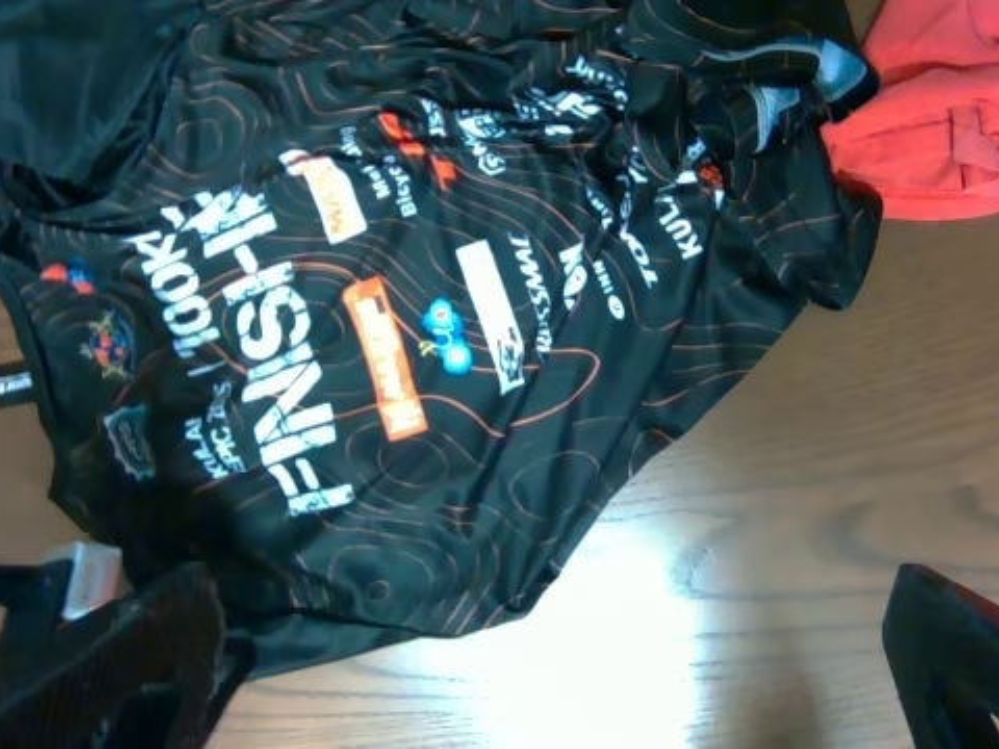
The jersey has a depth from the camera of 17 inches.
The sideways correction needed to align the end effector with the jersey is 4 inches to the left.
